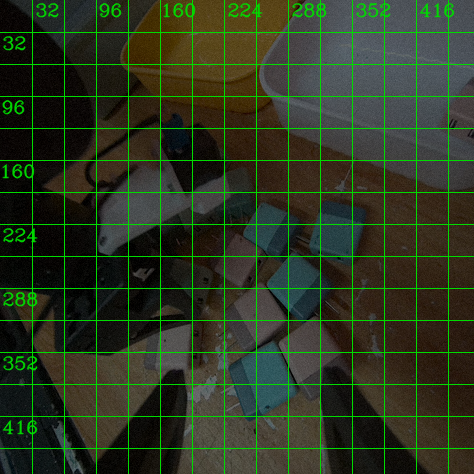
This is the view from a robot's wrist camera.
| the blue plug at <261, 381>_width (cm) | 4.5 |
